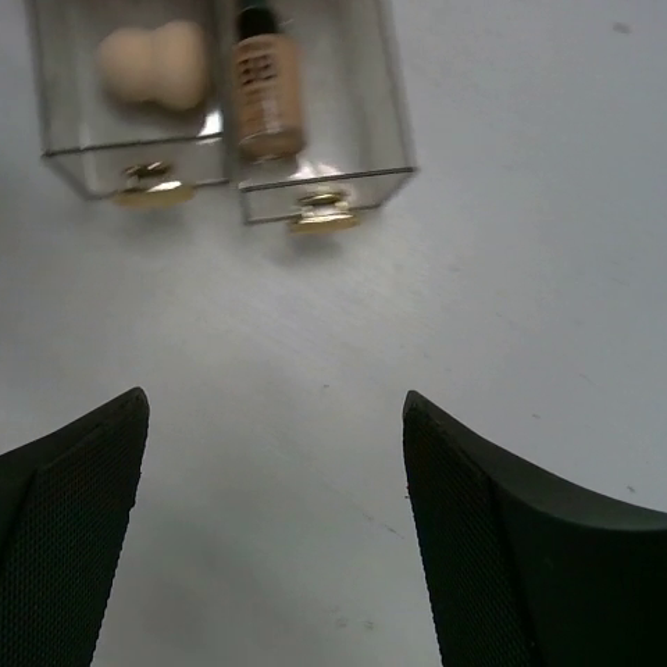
Which side of the sponge, left or right, should a spoon go if it must sit between the sponge and the bottle located at (266, 96) in the picture?
Right.
Which way should the wrist shift in the image, left or right, to go from hovering above the bottle located at (266, 96) to hovering above the sponge?
Left.
